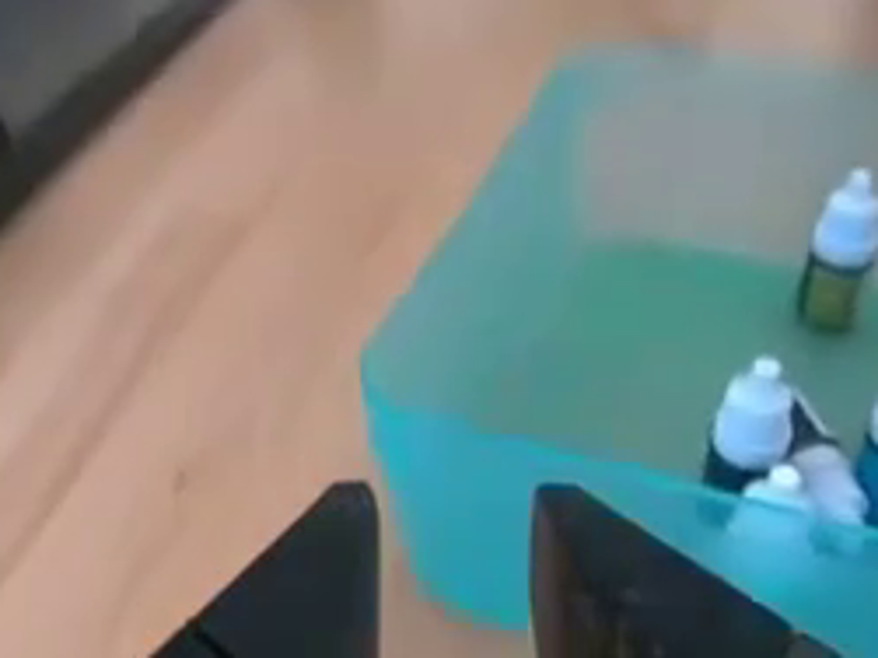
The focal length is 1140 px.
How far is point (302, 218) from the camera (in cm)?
41.0
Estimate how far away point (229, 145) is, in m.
0.455
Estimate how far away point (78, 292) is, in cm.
38.3
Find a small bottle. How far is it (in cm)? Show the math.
Location: (844, 236)
Edges: (818, 326), (869, 173)
Size in pixels = √((869 − 818)² + (326 − 173)²) = 161 px
Physical size ≈ 4.6 cm
Distance from the camera = focal length × physical size ÷ size in pixels = 1140 × 4.6 ÷ 161 = 32.6 cm
